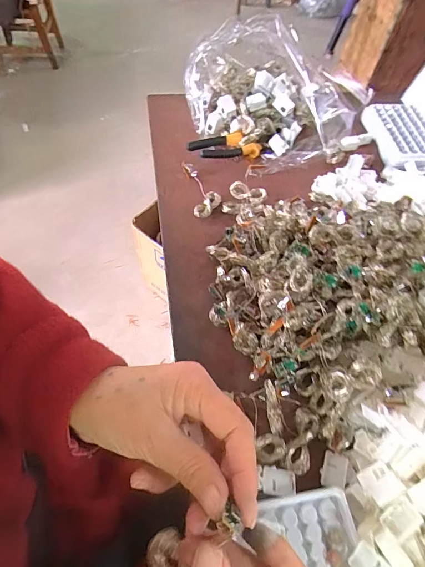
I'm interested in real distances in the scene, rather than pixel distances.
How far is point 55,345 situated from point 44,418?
43 millimetres

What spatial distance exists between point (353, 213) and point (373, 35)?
1060 millimetres

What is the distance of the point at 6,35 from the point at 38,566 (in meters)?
2.19

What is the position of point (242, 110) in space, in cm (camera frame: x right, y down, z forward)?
(4.3, -25.2, 51.6)

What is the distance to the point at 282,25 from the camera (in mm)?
480

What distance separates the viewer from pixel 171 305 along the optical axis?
0.38 metres

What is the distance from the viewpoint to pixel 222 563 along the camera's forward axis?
158 mm

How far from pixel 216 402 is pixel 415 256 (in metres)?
0.27

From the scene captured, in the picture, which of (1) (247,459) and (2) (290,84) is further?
(2) (290,84)

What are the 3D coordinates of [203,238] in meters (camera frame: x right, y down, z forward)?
(-0.012, -0.057, 0.447)

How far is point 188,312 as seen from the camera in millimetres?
377

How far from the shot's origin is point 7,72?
1753mm

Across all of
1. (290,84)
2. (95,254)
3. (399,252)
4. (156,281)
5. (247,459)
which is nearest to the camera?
(247,459)

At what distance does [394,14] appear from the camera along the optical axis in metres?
1.04

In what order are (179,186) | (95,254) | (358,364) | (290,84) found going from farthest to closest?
(95,254) → (290,84) → (179,186) → (358,364)

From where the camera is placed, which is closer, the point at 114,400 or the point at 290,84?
the point at 114,400

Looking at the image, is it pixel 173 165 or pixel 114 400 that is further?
pixel 173 165

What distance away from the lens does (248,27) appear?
1.632 ft

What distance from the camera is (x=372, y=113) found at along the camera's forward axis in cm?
58.1

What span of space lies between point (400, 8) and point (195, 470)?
1.32 metres

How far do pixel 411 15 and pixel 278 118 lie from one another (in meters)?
0.82

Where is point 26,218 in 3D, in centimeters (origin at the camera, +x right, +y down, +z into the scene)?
(-71.6, -24.9, 136.6)

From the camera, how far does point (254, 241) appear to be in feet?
1.36
